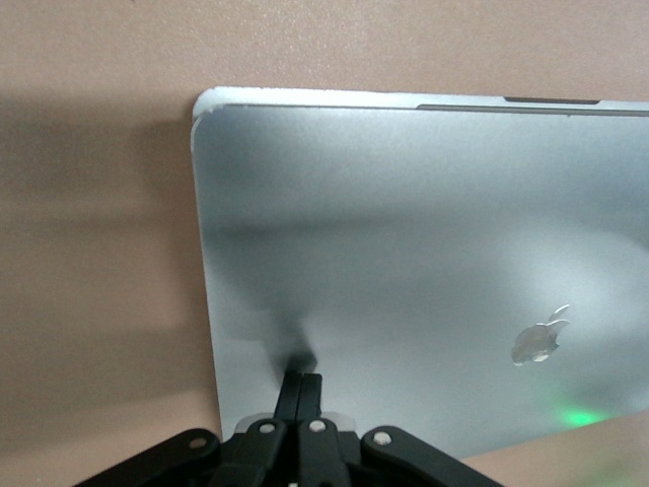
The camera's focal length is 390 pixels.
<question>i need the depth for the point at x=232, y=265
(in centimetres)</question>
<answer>15.5</answer>
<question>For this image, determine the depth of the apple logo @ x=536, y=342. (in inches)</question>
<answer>8.8</answer>
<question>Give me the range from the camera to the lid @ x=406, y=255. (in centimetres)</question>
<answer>17.4</answer>
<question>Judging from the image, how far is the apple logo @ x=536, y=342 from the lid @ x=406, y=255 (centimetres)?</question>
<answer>11.1</answer>
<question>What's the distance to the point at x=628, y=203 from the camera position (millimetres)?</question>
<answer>202</answer>
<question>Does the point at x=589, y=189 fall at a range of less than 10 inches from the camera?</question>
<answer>Yes.</answer>
